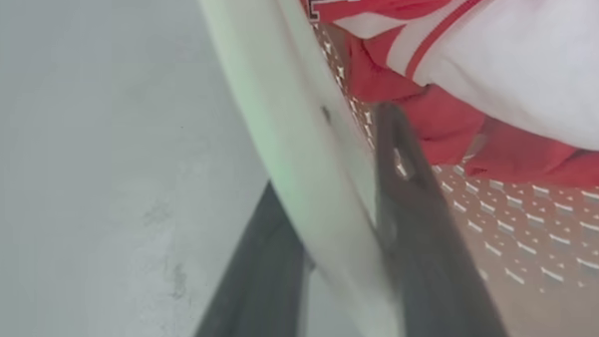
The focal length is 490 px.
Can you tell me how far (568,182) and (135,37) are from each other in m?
0.21

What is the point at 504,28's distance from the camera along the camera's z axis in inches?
6.25

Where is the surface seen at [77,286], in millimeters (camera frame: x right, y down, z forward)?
(-114, 60, 280)

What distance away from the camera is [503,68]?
0.17 metres

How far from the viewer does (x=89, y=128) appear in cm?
25.3

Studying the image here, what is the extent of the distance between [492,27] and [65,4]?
0.19 meters

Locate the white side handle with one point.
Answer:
[246,13]

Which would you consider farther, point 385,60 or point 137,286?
point 137,286

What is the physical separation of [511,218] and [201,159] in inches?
5.99

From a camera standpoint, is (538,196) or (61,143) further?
(61,143)

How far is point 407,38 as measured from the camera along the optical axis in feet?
0.57

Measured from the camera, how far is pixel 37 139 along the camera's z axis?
0.837ft

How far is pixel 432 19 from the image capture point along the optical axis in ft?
0.55

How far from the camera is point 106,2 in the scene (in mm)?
233

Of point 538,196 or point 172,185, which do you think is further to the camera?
point 172,185

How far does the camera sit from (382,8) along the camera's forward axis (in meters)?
0.16

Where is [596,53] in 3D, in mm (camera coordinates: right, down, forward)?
(101, -38, 151)

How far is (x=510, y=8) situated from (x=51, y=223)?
241 mm
